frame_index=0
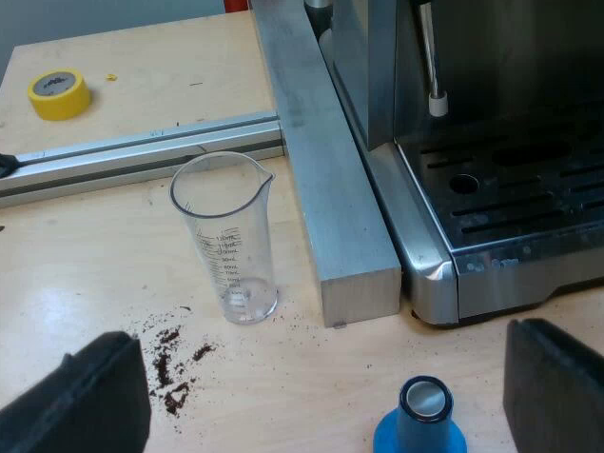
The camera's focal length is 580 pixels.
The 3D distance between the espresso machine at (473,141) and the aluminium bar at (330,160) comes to 10 centimeters.
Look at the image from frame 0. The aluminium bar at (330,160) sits 43 centimeters from the camera.
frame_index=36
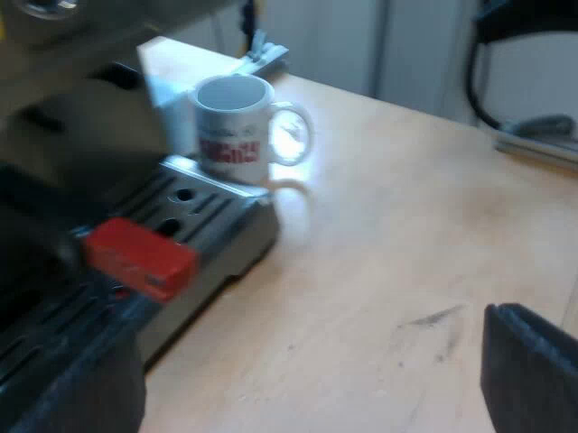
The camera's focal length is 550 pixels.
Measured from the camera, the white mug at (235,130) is 53 centimeters away.
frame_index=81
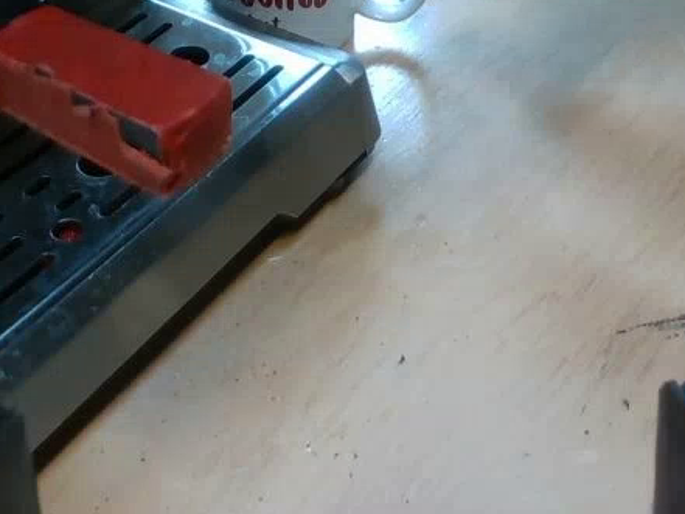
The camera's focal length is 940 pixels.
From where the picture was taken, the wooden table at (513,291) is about 40 centimeters away.
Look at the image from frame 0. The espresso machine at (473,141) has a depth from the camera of 42 centimeters.
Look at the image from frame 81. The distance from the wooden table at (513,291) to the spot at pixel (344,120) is 11 centimeters.
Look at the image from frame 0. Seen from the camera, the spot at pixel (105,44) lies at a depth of 69 centimeters.
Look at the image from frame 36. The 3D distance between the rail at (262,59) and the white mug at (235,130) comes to 27 centimeters.
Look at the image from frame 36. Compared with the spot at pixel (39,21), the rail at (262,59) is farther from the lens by 51 centimeters.
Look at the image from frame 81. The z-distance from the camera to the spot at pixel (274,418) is 35 centimeters.
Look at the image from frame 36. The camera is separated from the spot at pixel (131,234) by 24 centimeters.
